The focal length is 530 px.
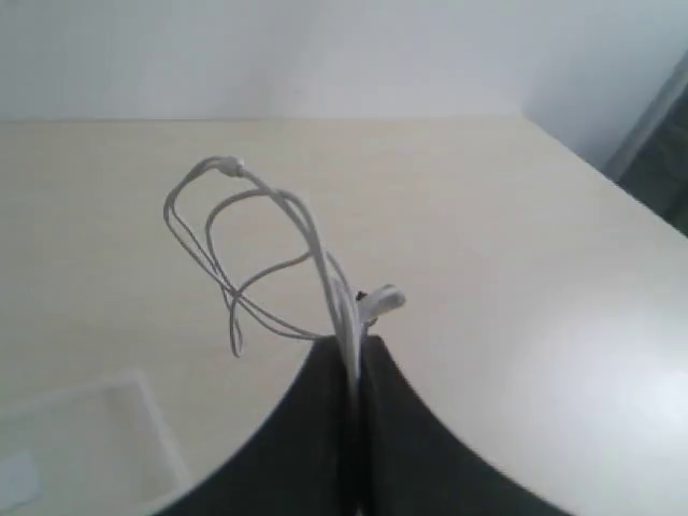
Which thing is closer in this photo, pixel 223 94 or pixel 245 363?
pixel 245 363

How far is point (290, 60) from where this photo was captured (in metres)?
0.683

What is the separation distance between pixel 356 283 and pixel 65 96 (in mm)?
366

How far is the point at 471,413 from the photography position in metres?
0.455

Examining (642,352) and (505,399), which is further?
(642,352)

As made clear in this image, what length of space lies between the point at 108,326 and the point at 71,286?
50 millimetres

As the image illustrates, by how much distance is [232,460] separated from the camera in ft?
0.232

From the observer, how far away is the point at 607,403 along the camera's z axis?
1.697ft

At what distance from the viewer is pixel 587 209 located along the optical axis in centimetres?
84.3

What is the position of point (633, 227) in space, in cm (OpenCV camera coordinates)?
(46.1, -1.0, 84.4)

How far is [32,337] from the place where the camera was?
386 millimetres

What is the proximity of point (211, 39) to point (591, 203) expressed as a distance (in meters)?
0.633

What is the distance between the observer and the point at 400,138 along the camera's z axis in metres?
0.823

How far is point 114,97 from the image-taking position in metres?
0.595

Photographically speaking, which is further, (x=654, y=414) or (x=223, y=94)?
(x=223, y=94)

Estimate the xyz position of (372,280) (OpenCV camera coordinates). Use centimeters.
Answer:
(3.2, 4.8, 54.8)

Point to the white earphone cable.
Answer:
(268,231)

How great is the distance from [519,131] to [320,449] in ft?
3.340
